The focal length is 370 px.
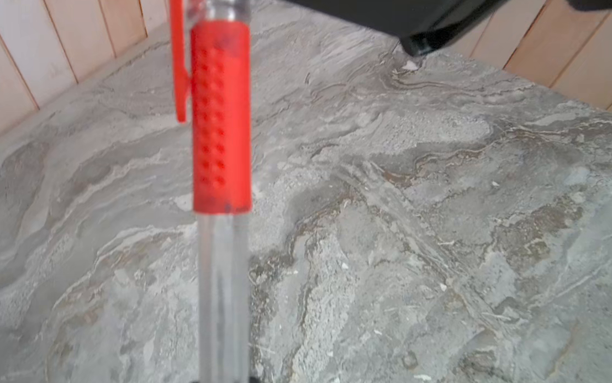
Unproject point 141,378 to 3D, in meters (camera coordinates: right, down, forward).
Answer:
(-0.126, 0.135, 0.267)

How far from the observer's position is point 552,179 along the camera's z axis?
45.4 cm

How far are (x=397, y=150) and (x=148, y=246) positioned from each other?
11.21 inches

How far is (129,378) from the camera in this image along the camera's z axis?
0.871 ft

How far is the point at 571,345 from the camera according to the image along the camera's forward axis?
35.3 centimetres

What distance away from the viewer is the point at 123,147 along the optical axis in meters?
0.381

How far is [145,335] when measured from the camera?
0.284m

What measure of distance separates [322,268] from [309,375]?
3.36 inches

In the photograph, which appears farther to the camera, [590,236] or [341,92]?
[341,92]

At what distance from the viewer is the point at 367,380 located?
0.996 ft

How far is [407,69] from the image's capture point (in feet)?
1.732

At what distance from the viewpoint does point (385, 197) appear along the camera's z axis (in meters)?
0.405

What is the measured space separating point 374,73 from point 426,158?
0.137 m

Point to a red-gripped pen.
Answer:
(218, 294)

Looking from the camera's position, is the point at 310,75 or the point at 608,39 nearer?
the point at 310,75

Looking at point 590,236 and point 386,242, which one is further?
point 590,236

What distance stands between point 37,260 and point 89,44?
0.936 feet

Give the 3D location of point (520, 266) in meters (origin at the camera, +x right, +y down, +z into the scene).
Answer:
(0.185, 0.063, 0.387)
